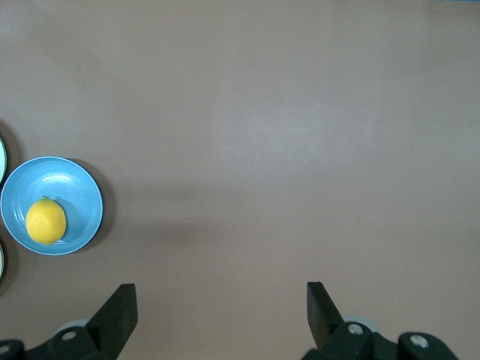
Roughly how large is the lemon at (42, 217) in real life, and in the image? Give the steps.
Actual size ~ 7.6 cm
Opposite edges: (33, 205), (58, 238)
Apparent size = sqrt((58 - 33)**2 + (238 - 205)**2) = 41 px
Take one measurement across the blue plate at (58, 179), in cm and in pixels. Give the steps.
Actual size ~ 19.6 cm
Opposite edges: (51, 157), (51, 254)
Apparent size = 254 - 157 = 97 px
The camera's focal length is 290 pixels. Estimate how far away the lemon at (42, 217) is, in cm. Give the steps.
Depth = focal length * actual size / apparent size = 290 * 7.6 / 41 = 53.8 cm
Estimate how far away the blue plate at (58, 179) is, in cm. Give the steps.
Depth = focal length * actual size / apparent size = 290 * 19.6 / 97 = 58.6 cm
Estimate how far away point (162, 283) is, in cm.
60.8
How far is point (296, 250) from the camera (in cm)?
60.8
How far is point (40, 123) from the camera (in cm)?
57.7
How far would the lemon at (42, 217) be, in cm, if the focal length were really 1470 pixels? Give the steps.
Depth = focal length * actual size / apparent size = 1470 * 7.6 / 41 = 272.5 cm
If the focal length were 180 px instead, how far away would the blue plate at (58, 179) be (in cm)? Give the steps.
Depth = focal length * actual size / apparent size = 180 * 19.6 / 97 = 36.4 cm
